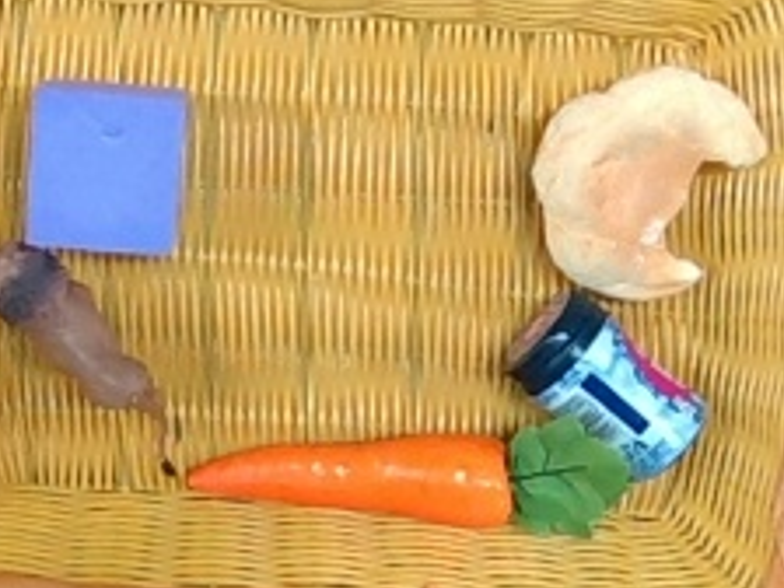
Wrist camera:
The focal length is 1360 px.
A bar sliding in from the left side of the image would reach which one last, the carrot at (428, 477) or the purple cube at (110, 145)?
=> The carrot.
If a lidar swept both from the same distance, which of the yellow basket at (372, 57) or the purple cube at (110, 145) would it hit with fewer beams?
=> The purple cube.
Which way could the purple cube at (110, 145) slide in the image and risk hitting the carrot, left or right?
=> Right.
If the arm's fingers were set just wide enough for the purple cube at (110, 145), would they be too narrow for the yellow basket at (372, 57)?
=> Yes.
